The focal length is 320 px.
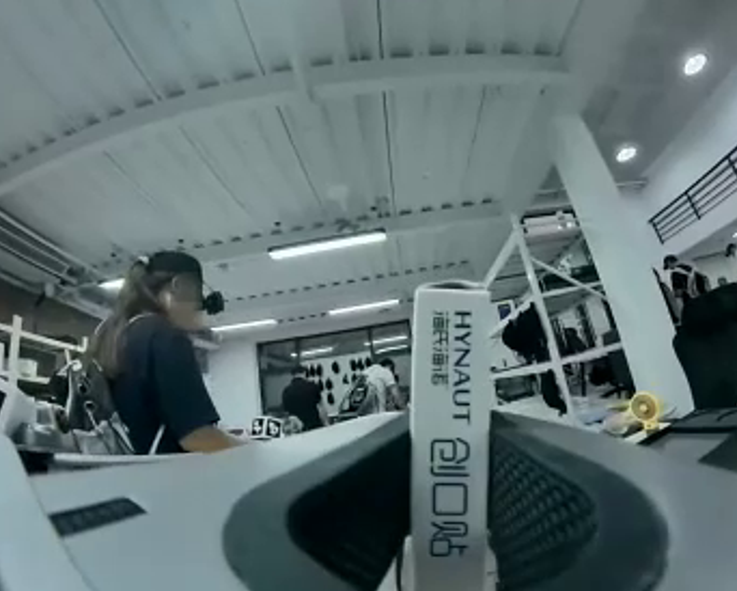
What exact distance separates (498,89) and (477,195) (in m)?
1.45

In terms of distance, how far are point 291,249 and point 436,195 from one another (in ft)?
5.22

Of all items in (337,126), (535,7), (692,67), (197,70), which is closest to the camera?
(535,7)

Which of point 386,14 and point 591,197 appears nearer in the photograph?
point 386,14

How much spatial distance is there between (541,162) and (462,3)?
4.971 feet

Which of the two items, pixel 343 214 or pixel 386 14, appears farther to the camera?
pixel 343 214

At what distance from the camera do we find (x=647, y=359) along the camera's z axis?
1369 mm

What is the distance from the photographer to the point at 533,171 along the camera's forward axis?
99.95 inches

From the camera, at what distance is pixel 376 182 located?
3.00 meters

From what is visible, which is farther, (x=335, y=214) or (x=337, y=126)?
(x=335, y=214)

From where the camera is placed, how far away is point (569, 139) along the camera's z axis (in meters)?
1.79

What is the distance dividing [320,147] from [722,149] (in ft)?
26.45

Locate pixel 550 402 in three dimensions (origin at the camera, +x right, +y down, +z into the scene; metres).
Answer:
(1.013, 0.649, 1.650)

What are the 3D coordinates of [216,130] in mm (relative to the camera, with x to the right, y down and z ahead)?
(-1176, -1168, 2236)

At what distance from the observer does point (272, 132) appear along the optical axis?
2.31m

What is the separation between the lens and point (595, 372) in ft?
10.83

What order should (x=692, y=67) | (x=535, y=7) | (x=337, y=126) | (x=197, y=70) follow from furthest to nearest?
(x=692, y=67) → (x=337, y=126) → (x=197, y=70) → (x=535, y=7)

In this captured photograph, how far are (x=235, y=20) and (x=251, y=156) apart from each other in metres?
1.17

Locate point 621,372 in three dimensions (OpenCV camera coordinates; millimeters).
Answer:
(1768, 612, 1865)

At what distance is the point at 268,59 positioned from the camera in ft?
5.58

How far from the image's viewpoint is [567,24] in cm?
136.2

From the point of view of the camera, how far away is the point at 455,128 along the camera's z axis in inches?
92.46

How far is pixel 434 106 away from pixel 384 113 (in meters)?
0.37
